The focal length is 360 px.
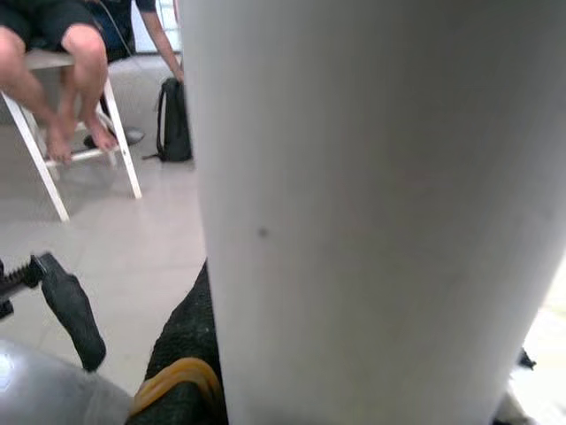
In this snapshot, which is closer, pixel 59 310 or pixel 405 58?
pixel 405 58

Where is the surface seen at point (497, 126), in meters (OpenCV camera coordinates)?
(0.022, -0.008, 0.037)

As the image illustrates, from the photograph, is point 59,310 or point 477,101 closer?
point 477,101

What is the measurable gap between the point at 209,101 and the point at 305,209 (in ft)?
0.06

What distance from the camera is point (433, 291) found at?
0.04 metres

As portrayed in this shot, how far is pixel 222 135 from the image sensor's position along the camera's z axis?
44 mm

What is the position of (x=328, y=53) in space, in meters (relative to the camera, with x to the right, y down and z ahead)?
(0.004, -0.015, 0.035)

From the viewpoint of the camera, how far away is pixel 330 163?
3.8cm

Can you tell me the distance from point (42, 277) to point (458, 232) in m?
0.21

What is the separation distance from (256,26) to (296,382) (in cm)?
5.2

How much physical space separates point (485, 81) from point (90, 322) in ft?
0.68

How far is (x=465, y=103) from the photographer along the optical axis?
35mm

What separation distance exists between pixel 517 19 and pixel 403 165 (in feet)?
0.05

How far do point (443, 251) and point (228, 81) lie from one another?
3.2 centimetres

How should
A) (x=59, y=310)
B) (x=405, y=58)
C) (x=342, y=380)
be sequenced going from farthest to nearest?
(x=59, y=310)
(x=342, y=380)
(x=405, y=58)

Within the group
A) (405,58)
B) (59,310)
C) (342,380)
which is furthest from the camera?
(59,310)

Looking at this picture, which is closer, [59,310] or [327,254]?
[327,254]

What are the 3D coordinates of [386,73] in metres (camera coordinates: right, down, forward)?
(0.010, -0.013, 0.035)

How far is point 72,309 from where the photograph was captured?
0.18m

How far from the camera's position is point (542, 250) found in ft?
0.15

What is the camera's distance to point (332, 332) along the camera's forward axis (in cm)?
5.0

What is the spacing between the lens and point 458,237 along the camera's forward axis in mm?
41

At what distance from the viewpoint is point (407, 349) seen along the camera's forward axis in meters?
0.05
